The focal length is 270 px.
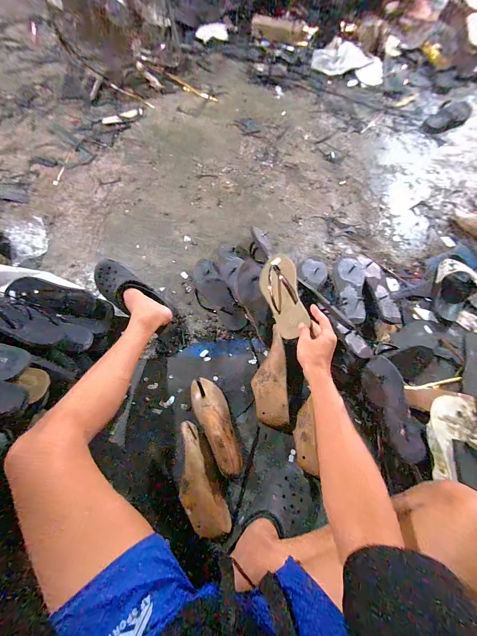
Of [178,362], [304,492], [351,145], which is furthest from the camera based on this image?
[351,145]

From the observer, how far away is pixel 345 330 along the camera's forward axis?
2.244 ft

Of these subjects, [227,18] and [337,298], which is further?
[227,18]

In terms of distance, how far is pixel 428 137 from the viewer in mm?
1099

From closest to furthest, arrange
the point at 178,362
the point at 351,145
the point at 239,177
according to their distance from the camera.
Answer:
1. the point at 178,362
2. the point at 239,177
3. the point at 351,145

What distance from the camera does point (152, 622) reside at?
34.7 centimetres

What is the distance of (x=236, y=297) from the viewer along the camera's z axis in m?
0.797

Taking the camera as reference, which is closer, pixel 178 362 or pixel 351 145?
pixel 178 362

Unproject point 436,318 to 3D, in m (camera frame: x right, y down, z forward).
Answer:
(0.581, 0.001, 0.777)

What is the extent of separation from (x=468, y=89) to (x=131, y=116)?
4.886ft

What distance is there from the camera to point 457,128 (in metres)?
1.117

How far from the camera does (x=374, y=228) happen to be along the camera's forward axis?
3.048ft

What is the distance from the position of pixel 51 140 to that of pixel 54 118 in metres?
0.100

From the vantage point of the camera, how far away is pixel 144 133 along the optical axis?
1085 mm

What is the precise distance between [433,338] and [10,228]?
1333 mm

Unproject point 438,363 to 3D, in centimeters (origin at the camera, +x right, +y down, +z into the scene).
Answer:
(55.7, 12.5, 73.8)

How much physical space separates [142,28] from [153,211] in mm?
927

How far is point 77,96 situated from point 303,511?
1.682 m

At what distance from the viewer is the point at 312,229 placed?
93.1cm

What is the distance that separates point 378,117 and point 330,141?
0.860ft

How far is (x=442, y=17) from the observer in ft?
4.487

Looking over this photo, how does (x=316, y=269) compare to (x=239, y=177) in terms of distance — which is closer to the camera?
(x=316, y=269)

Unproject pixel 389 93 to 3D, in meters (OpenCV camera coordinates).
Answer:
(0.688, -1.022, 1.207)
